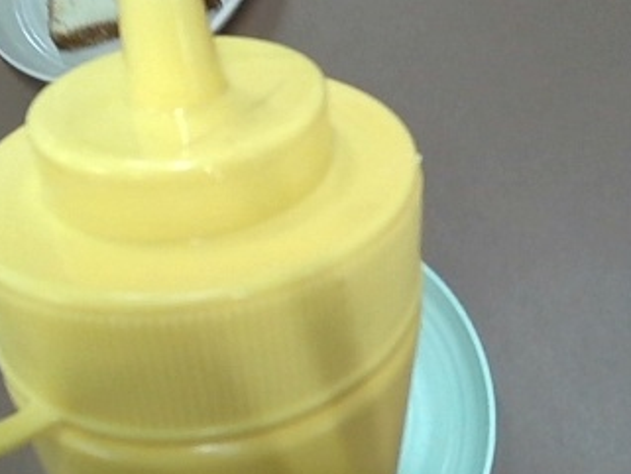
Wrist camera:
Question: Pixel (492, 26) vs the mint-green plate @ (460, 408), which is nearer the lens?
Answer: The mint-green plate @ (460, 408)

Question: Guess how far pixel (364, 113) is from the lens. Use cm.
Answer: Approximately 9.7 cm

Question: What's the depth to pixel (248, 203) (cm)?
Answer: Approximately 8.0 cm

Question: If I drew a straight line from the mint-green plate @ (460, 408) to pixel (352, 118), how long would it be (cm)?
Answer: Approximately 29.1 cm

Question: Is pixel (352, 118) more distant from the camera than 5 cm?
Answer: Yes

